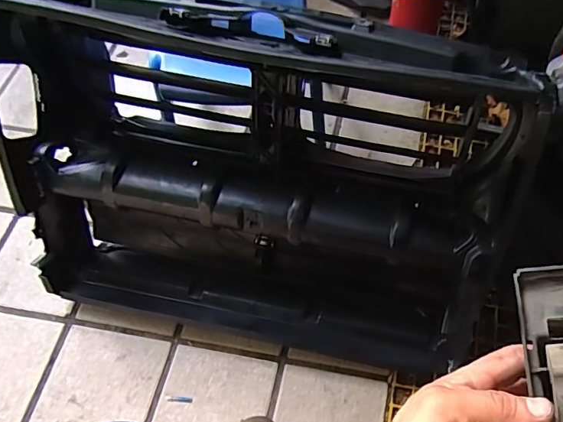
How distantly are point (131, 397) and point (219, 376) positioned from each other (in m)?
0.165

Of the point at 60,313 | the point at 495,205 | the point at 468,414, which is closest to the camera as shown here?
the point at 468,414

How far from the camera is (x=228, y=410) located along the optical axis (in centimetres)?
84.6

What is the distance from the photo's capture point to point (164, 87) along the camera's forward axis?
2.837 ft

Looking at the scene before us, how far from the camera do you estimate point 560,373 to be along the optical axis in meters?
0.238

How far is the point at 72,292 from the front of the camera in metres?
0.979

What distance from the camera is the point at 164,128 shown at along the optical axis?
3.243 feet

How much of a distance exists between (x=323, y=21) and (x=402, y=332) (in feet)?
1.845

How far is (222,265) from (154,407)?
0.966ft

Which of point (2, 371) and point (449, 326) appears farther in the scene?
point (2, 371)

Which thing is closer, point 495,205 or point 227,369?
point 495,205

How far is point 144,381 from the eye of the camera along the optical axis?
89.1 centimetres

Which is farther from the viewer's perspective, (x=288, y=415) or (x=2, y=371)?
(x=2, y=371)

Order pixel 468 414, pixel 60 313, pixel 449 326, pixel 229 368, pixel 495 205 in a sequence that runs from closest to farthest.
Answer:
pixel 468 414, pixel 495 205, pixel 449 326, pixel 229 368, pixel 60 313

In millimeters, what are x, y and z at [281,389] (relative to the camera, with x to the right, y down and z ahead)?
(3, 340, 846)

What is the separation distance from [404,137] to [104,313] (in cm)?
79.3

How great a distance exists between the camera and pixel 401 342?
843 millimetres

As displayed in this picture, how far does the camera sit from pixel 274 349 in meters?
0.897

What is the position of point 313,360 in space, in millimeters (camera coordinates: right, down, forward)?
(64, 292, 864)

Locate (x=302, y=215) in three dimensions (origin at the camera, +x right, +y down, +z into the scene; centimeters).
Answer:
(3.7, 0.9, 72.9)

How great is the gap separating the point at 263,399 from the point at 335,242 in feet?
1.125

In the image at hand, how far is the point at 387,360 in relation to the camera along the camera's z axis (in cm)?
84.0

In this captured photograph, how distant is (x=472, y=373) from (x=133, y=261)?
2.873 ft
